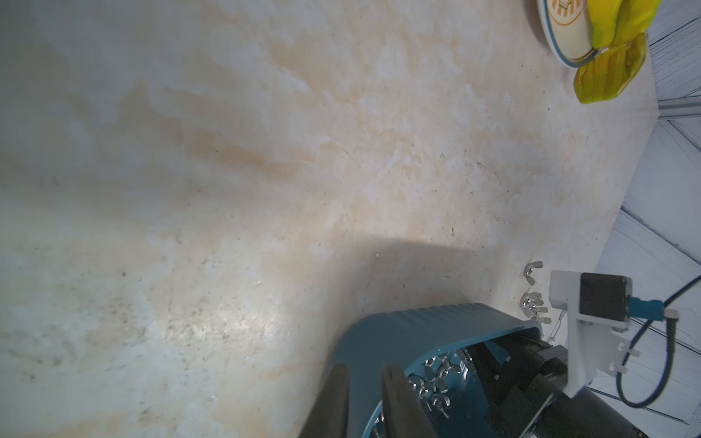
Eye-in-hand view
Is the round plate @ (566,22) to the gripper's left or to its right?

Right

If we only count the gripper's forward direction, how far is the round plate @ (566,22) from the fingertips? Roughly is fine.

231 millimeters

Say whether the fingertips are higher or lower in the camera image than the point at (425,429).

Higher

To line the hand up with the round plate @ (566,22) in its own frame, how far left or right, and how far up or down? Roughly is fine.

Right: 201 millimeters, then up: 147 millimeters

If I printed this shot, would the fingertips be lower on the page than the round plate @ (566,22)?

Yes

